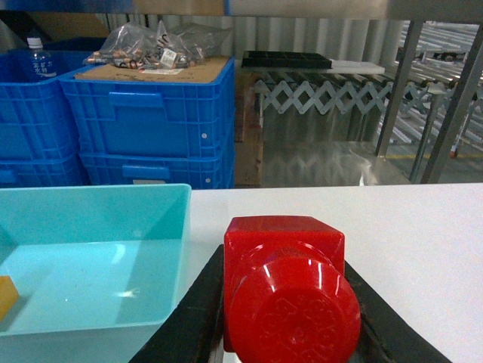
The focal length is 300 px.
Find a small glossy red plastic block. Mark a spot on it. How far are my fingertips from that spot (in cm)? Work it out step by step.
Where the fingertips would meet: at (271, 258), depth: about 10.1 cm
Small glossy red plastic block: at (292, 310), depth: about 6.1 cm
Forward = object depth - fingertip depth = 6.1 - 10.1 = -4.0 cm
Right of the fingertips: about 0.1 cm
Down from the fingertips: about 0.2 cm
Distance = sqrt(forward^2 + right^2 + down^2) = sqrt((-4.0)^2 + 0.1^2 + 0.2^2) = 4.0 cm
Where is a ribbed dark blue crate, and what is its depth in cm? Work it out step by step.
Location: (145, 119)
Edge pixels: (148, 81), (156, 156)
Apparent span = sqrt((156 - 148)^2 + (156 - 81)^2) = 75 px
Physical span: about 15.8 cm
Depth = focal length * physical span / apparent span = 300 * 15.8 / 75 = 63.2 cm
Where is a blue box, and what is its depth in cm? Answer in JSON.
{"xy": [66, 172], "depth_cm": 65.2}
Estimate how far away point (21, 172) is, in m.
0.64
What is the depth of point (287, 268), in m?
0.06
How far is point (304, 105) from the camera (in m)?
1.55
